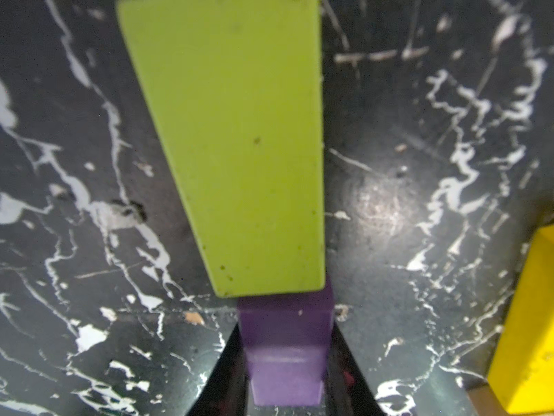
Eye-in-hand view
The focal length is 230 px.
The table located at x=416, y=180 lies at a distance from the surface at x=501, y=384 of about eleven centimetres.
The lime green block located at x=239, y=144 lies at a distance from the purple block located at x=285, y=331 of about six centimetres.
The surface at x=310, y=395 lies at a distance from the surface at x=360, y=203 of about eight centimetres.
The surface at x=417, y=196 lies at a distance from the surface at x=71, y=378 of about eighteen centimetres.
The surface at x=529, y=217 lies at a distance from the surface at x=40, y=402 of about twenty-five centimetres.
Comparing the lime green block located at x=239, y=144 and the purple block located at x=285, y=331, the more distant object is the purple block.
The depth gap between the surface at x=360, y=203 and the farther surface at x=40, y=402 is eight centimetres.
